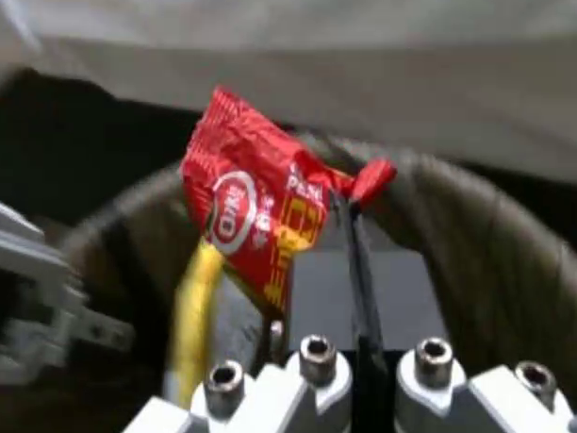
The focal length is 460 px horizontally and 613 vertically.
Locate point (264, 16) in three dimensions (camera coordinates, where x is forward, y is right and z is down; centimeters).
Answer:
(25.9, -1.3, -8.2)

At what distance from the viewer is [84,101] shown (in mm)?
443

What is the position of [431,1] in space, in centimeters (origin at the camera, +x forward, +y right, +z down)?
(21.3, 6.6, -7.4)

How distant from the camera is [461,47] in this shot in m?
0.220

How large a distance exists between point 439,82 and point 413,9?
0.035 meters

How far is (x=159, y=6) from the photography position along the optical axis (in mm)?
289

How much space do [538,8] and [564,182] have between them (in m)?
0.081

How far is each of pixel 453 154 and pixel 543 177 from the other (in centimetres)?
4.9

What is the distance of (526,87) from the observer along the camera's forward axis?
0.219 m

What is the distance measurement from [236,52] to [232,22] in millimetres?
16

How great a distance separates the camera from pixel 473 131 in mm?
247

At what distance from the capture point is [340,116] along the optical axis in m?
0.284

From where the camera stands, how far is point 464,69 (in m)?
0.227

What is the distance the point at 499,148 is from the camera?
0.807 ft

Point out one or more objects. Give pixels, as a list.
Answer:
- trash bin (513, 241)
